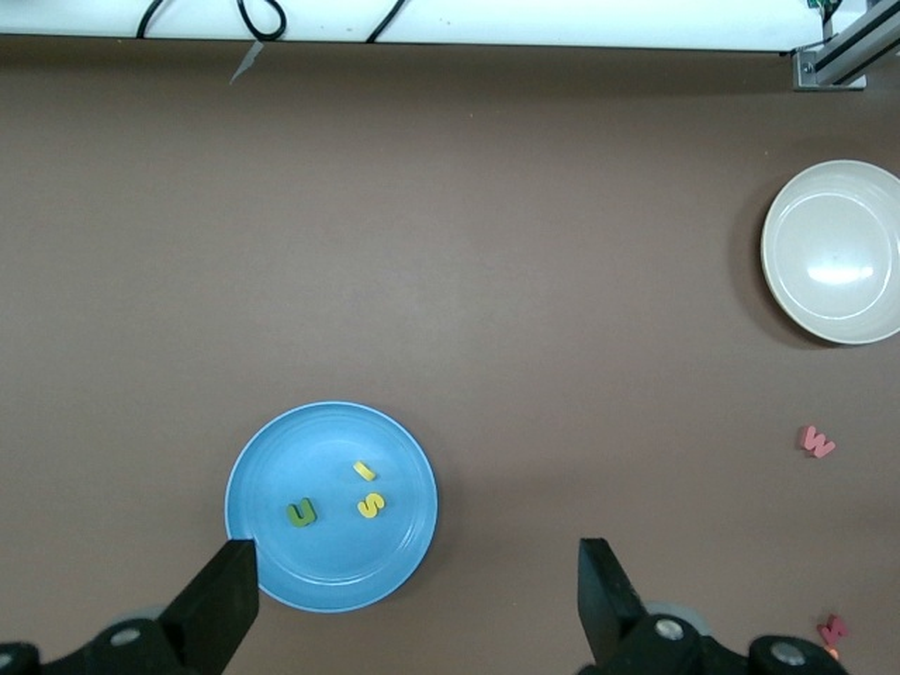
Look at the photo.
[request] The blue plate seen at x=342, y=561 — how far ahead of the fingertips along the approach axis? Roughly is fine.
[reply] 35 centimetres
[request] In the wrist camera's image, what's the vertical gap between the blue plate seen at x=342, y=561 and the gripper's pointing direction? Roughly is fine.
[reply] 18 centimetres down
